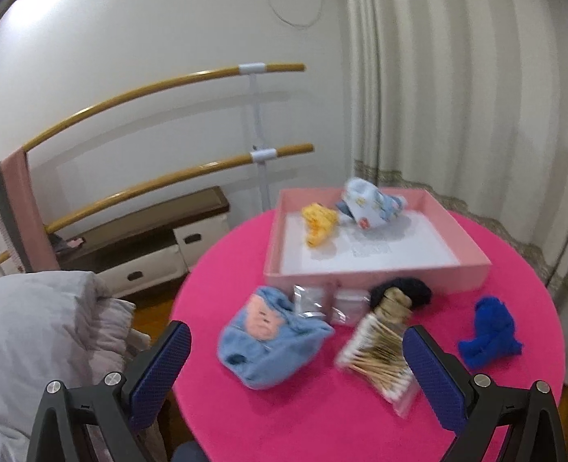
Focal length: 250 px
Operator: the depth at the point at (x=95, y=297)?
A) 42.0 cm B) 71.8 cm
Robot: A)
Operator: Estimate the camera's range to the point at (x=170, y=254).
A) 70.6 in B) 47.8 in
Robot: B)
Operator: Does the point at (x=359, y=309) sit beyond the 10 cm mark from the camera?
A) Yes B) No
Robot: A)
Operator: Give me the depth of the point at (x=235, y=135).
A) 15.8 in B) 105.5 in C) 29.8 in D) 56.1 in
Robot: D)
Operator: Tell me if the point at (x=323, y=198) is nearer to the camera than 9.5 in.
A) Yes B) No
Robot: B)
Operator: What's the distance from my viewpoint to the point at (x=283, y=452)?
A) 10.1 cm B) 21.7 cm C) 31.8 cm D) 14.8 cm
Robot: D)
